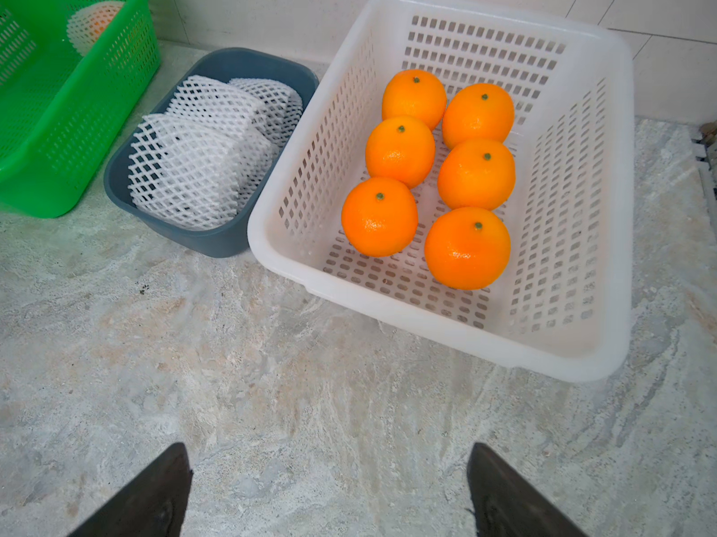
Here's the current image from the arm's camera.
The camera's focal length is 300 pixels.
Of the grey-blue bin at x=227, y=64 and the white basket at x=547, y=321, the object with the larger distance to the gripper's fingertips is the grey-blue bin.
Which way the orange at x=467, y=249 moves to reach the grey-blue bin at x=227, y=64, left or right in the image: left.
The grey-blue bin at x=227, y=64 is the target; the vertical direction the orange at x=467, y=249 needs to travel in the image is up.
